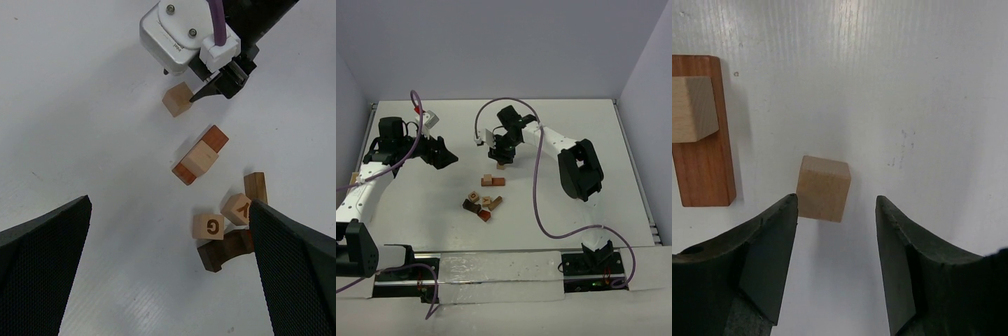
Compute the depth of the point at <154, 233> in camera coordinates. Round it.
34 cm
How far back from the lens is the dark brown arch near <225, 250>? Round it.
34 cm
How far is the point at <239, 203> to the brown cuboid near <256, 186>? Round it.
4 cm
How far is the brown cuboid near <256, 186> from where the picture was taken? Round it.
36 cm
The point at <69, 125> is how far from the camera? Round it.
34 cm
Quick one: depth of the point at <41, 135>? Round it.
33 cm
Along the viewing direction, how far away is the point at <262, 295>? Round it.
35 cm
